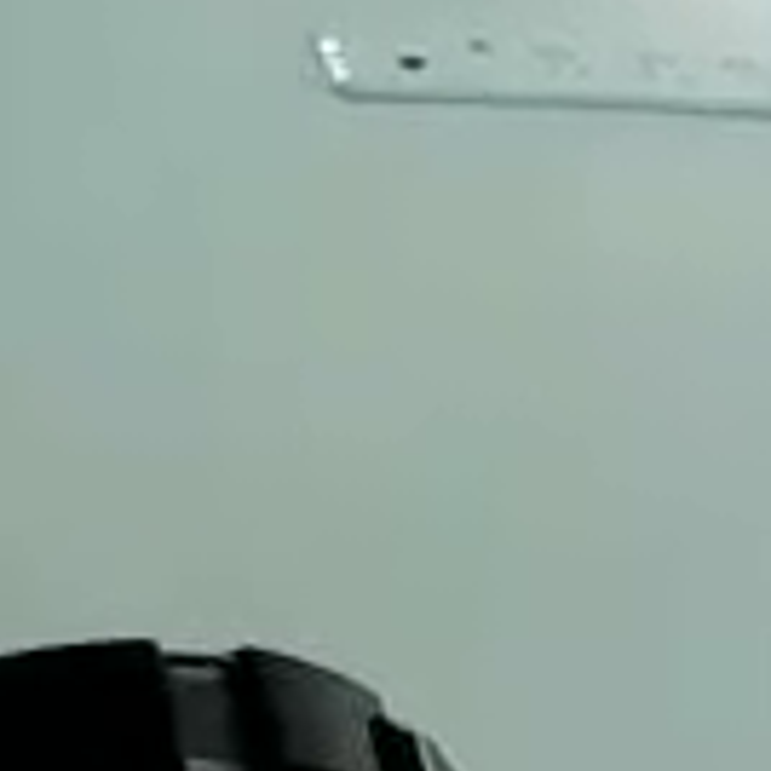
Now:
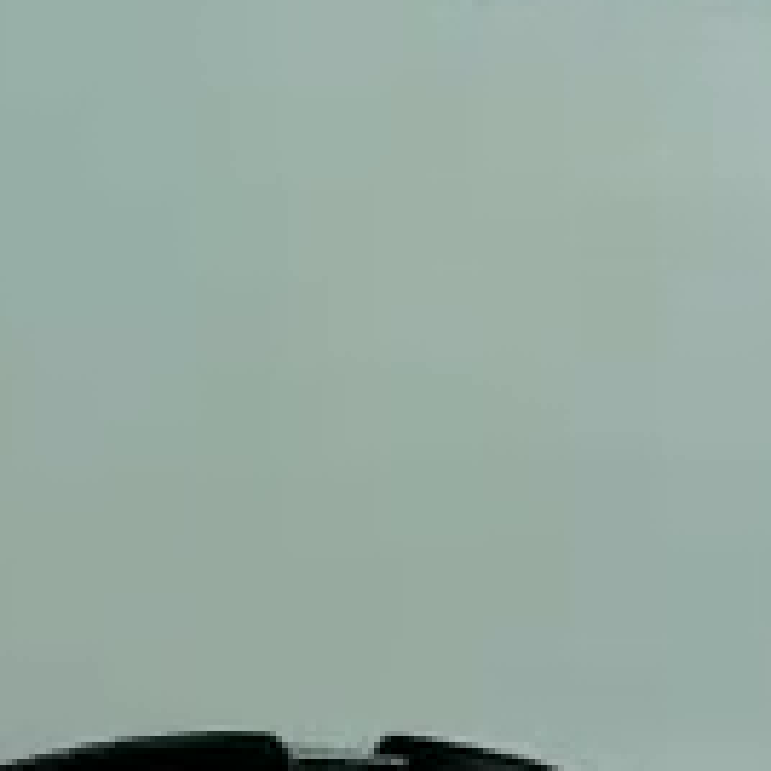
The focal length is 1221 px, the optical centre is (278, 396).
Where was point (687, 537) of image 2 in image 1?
[508, 576]
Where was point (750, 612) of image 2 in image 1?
[561, 636]
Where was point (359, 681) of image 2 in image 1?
hidden
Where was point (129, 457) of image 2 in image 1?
[40, 509]
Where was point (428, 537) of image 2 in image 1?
[290, 575]
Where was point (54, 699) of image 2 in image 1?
out of view
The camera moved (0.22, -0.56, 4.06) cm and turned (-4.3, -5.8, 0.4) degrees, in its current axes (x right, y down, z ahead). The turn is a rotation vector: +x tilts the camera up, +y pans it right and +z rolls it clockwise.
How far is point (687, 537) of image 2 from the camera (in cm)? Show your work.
In image 1: (508, 576)
Lens distortion: too large to triangulate
Estimated depth ≈ 19.2 cm
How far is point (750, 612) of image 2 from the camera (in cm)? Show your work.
In image 1: (561, 636)
Lens distortion: too large to triangulate
Estimated depth ≈ 18.1 cm
